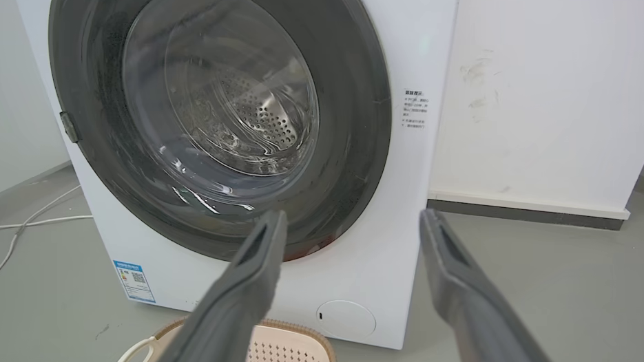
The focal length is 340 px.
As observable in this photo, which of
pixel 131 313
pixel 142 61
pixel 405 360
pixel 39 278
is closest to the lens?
pixel 142 61

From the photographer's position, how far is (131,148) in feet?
1.864

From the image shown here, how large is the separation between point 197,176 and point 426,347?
56.1cm

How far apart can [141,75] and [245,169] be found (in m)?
0.208

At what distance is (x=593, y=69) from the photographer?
2.768ft

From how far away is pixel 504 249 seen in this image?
94.4cm

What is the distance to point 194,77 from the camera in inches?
21.23

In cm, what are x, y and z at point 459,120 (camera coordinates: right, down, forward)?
(40.4, -17.8, 98.9)

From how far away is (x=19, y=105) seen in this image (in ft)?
3.899

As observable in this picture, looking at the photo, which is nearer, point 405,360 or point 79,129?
point 79,129

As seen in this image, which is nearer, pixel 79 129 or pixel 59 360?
pixel 79 129

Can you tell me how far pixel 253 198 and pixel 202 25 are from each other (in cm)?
25.8

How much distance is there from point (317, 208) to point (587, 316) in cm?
71.4

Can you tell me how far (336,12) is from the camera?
36.7cm

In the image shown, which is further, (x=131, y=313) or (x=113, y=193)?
(x=131, y=313)

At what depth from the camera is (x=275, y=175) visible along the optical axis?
0.564m

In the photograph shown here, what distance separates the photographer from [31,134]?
1.239m

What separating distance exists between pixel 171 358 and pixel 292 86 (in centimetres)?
47.0

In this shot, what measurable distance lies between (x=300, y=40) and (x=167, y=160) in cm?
32.7

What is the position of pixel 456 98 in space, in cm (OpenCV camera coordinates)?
(38.5, -23.7, 96.6)

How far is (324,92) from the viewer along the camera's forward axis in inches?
16.77

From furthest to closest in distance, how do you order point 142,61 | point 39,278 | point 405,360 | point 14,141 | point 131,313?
point 14,141 > point 39,278 > point 131,313 > point 405,360 > point 142,61

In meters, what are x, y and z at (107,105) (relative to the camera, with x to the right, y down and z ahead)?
(-0.324, -0.113, 0.538)
